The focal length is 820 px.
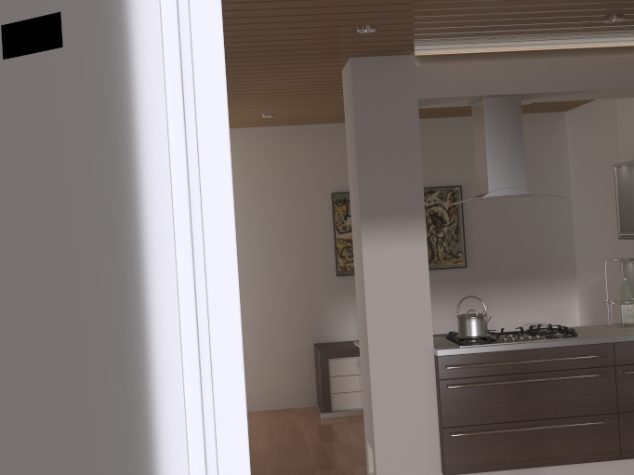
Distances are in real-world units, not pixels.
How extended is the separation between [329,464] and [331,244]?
2.56 metres

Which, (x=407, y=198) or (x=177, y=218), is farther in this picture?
(x=407, y=198)

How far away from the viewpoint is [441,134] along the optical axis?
8.03 meters

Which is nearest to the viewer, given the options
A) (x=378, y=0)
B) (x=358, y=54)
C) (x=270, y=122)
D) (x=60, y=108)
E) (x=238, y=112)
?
(x=60, y=108)

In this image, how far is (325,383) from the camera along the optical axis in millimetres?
7377

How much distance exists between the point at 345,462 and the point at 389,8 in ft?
11.0

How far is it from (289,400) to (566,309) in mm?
2863

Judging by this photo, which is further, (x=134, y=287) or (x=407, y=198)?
(x=407, y=198)

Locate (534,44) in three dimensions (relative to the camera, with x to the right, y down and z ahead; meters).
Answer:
(1.30, -1.16, 4.94)

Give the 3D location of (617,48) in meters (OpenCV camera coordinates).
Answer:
(1.89, -1.18, 5.17)

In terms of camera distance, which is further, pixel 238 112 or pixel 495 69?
pixel 238 112

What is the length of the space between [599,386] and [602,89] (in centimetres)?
183

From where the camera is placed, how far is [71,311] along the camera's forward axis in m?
1.45

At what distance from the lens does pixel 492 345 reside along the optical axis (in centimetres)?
501

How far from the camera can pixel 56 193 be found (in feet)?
4.77

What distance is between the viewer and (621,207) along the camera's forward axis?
21.1 ft

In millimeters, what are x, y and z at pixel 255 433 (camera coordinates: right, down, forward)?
(-521, 1653, 6964)

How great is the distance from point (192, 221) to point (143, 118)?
0.20m

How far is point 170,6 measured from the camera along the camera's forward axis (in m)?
1.48

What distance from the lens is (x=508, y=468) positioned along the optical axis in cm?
499

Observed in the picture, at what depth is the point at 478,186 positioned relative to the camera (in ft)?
17.5

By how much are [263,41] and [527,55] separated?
5.70 feet

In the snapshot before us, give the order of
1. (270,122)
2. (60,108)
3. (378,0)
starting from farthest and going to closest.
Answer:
1. (270,122)
2. (378,0)
3. (60,108)
